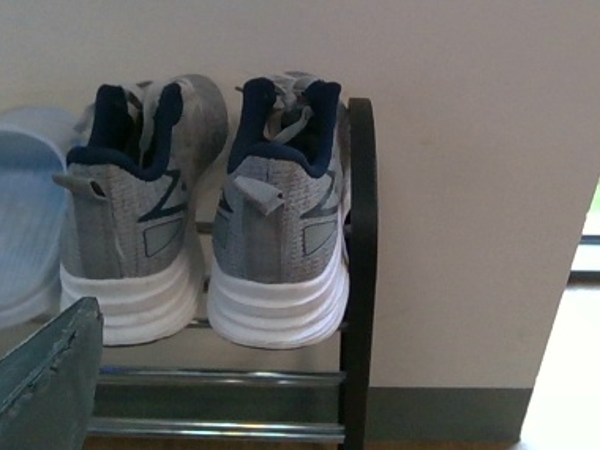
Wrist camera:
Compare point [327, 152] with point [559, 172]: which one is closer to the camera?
point [327, 152]
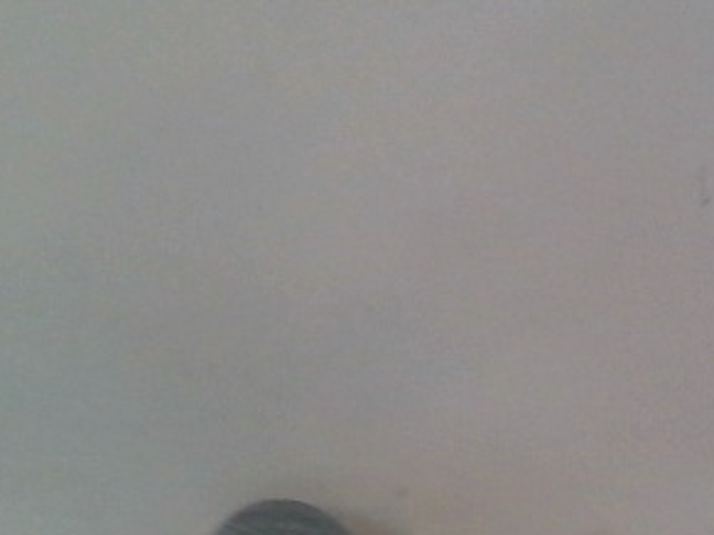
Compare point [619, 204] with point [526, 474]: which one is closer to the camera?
point [619, 204]
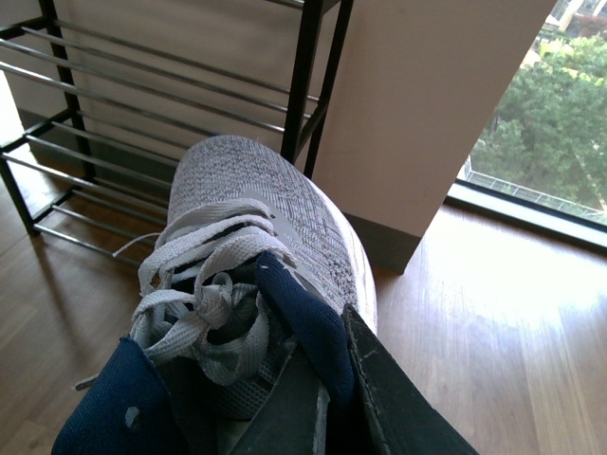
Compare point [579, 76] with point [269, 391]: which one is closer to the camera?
point [269, 391]
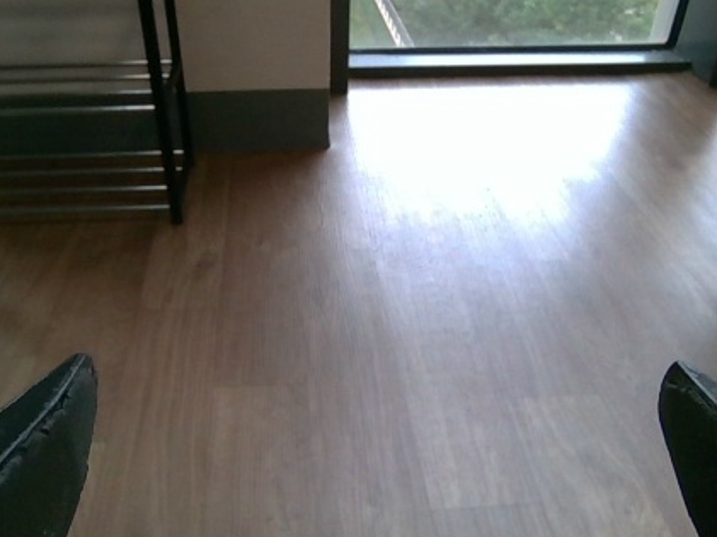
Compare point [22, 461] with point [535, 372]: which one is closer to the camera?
point [22, 461]
